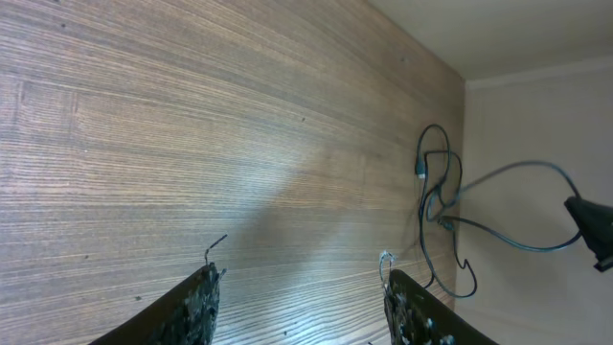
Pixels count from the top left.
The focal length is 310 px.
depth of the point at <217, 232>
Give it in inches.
14.9 in.
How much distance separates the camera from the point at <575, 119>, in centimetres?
72.7 cm.
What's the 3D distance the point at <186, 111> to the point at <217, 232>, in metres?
0.147 m.
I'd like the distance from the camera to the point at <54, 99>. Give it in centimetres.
26.9 cm.
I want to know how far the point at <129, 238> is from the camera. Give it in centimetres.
31.1 cm.
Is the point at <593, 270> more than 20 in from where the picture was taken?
Yes.
